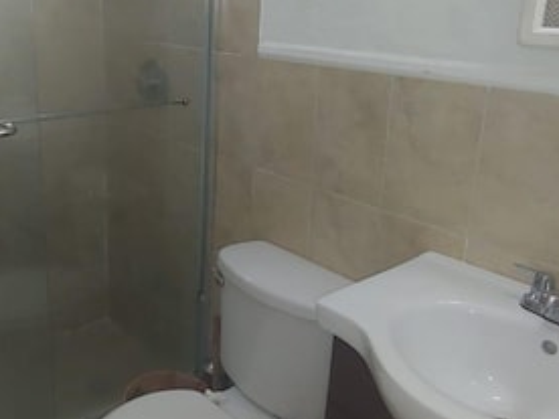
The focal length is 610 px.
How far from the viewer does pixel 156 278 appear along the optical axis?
2169 millimetres

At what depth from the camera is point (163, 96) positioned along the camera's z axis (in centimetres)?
191

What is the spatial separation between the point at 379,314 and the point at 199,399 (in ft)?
2.05

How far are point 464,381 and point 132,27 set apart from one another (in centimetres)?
140

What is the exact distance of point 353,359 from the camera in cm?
119

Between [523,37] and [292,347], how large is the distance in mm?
806

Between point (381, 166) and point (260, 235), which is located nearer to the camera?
point (381, 166)

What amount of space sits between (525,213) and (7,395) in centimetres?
147

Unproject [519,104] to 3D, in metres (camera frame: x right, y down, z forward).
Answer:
(0.43, -0.20, 1.22)

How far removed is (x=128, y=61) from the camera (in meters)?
1.93

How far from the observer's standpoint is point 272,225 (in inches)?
68.3

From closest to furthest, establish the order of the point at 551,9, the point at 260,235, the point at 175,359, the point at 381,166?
the point at 551,9 < the point at 381,166 < the point at 260,235 < the point at 175,359

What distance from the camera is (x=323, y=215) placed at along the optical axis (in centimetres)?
159

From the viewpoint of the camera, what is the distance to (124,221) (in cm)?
216

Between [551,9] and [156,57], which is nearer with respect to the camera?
[551,9]

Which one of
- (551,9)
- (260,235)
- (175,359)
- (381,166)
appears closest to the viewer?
(551,9)

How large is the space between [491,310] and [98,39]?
1415mm

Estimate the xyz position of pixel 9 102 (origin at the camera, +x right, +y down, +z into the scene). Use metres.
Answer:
(-0.76, -0.30, 1.58)

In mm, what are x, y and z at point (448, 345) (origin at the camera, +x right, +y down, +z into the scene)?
(302, 251, 1250)

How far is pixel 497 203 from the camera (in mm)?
1293

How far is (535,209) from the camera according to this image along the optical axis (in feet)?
4.10

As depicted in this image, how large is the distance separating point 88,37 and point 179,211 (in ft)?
2.16

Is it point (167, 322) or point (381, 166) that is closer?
point (381, 166)
